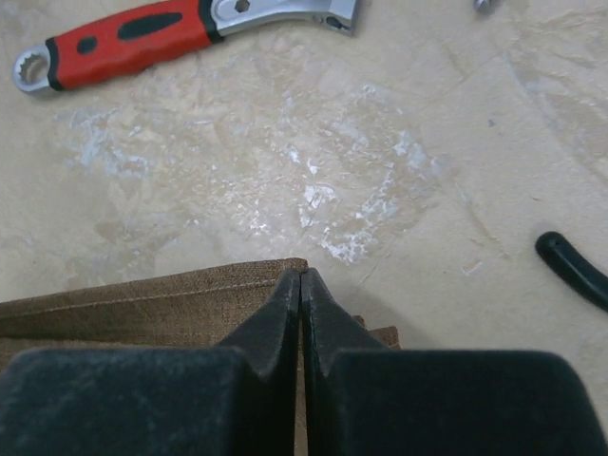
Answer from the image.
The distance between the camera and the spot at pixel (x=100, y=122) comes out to 25 cm.
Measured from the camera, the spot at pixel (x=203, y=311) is 20 cm away.
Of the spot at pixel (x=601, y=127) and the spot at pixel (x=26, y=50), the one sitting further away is the spot at pixel (x=26, y=50).
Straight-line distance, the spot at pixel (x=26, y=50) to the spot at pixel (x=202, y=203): 16 cm.
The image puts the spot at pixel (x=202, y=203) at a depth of 23 cm.
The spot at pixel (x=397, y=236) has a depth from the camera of 21 cm.
